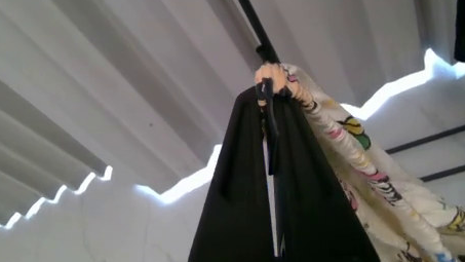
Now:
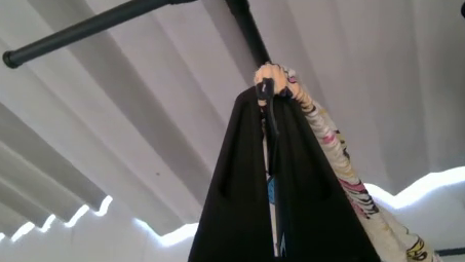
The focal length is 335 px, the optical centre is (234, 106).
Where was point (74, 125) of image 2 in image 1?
[72, 83]
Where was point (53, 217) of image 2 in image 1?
[64, 187]
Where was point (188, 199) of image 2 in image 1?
[182, 149]
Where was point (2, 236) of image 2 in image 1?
[17, 216]
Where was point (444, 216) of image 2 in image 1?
[404, 119]
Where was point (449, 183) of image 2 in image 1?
[403, 90]
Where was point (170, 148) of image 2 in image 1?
[160, 95]
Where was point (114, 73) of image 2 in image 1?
[102, 25]
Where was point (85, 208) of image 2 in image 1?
[92, 174]
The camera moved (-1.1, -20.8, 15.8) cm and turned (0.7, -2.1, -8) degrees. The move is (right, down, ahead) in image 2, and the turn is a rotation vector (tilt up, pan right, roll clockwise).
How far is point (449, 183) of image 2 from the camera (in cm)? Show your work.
Same point in image 1: (403, 90)
Lens distortion: small
With the camera's turn undone = (403, 90) rotated by (-0.7, 2.1, 8) degrees = (419, 119)
Parallax in y = 119 - 183 = -64 px
Pixels from centre = 119 - 106 = 13 px
Depth = (focal length × move down - pixels from centre × move ahead) / parallax = (335 × (-20.8) - 13 × 15.8) / (-64) = (-6968 - 205.4) / (-64) = -7173.4 / (-64) = 112.1 cm
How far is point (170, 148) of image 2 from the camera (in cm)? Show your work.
Same point in image 1: (160, 95)
Lens distortion: small
With the camera's turn undone = (160, 95) rotated by (-0.7, 2.1, 8) degrees = (175, 90)
Parallax in y = 90 - 148 = -58 px
Pixels from centre = 90 - 106 = -16 px
Depth = (focal length × move down - pixels from centre × move ahead) / parallax = (335 × (-20.8) - (-16) × 15.8) / (-58) = (-6968 - (-252.8)) / (-58) = -6715.2 / (-58) = 115.8 cm
